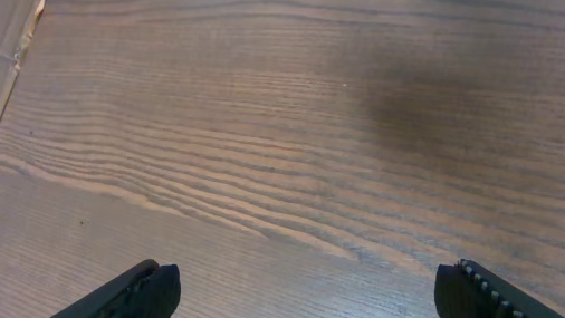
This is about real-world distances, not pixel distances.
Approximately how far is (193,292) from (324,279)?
0.373 feet

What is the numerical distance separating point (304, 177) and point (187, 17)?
219 mm

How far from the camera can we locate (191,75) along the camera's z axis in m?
0.36

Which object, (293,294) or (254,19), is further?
(254,19)

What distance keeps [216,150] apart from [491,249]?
9.15 inches

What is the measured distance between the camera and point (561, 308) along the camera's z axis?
0.21 metres

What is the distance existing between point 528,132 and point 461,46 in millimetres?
82

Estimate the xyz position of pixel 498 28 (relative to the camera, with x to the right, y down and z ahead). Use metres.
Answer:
(0.163, -0.099, 0.260)

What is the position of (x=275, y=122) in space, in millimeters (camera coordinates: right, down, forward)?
(-6, -32, 315)

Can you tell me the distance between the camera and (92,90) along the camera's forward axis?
409mm

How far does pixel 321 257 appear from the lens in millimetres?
274

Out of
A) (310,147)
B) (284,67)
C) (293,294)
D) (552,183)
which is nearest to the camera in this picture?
(552,183)

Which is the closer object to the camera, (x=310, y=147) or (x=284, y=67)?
(x=310, y=147)

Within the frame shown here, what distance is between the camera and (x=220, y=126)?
0.34m

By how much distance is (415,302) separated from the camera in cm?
24.2

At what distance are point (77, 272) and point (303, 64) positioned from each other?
291 millimetres

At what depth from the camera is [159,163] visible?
352mm

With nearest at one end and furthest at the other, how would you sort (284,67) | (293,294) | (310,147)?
(293,294) → (310,147) → (284,67)

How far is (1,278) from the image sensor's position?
0.40 meters

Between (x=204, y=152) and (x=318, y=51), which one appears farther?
(x=204, y=152)

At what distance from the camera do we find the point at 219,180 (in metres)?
0.32

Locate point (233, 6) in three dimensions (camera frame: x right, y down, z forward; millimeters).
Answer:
(-48, -152, 361)
